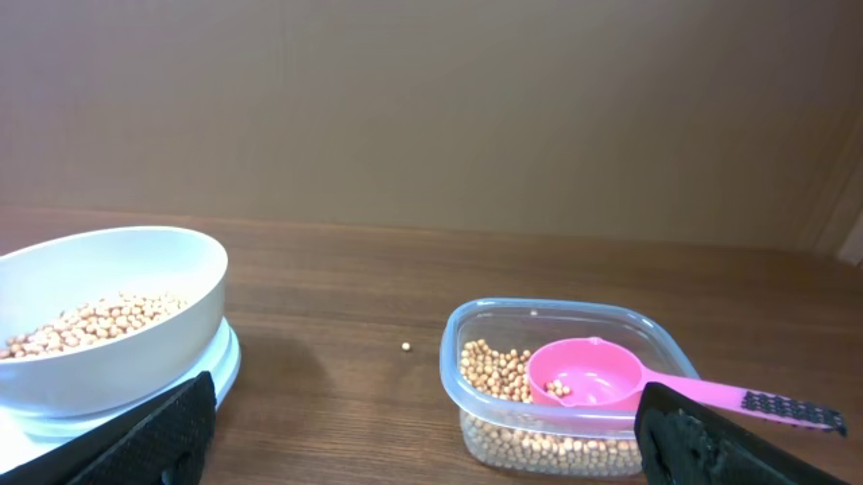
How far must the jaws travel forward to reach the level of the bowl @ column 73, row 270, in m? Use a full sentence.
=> The axial distance from the jaws to the bowl @ column 73, row 270 is 0.227 m.
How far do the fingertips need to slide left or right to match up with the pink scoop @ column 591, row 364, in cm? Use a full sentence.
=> The arm's lateral step to align the jaws with the pink scoop @ column 591, row 364 is 11.6 cm right.
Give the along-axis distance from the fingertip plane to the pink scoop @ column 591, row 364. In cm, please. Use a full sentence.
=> Projected onto the approach axis, the distance from the fingertips to the pink scoop @ column 591, row 364 comes to 17.6 cm.
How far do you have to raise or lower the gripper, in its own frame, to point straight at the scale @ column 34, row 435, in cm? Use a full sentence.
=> For the arm to point straight at the scale @ column 34, row 435, its up/down shift in the gripper frame is 14.5 cm down.
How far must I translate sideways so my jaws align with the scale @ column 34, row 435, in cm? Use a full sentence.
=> The sideways correction needed to align the end effector with the scale @ column 34, row 435 is 23.8 cm left.
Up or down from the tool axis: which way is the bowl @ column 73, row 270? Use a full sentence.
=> In the gripper's own frame, the vertical direction toward the bowl @ column 73, row 270 is down.
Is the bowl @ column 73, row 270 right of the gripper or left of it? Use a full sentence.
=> To line up with the bowl @ column 73, row 270, the gripper must shift left.
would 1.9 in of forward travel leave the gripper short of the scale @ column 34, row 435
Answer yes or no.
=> Yes
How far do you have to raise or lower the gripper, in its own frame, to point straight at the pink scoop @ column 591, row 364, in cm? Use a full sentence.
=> The TCP, moving up or down in the gripper's frame to center on the pink scoop @ column 591, row 364, needs to go 13.8 cm down.
